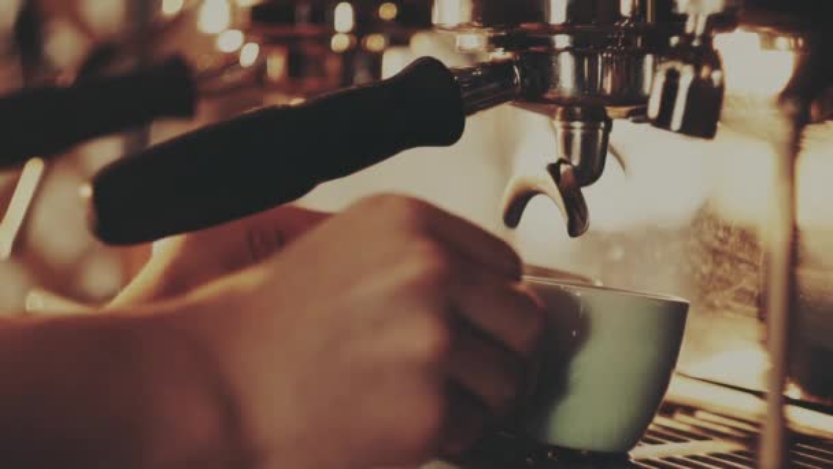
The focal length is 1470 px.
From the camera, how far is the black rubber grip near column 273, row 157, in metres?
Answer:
Roughly 0.432m.
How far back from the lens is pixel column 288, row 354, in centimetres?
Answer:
Around 39.3cm.
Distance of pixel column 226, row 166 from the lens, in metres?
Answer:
About 0.426m from the camera.
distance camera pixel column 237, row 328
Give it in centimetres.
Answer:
Somewhere near 40.4cm.
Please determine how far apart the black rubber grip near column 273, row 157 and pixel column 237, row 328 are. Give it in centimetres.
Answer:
Best guess: 5.7cm.
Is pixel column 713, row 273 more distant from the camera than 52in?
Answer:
no
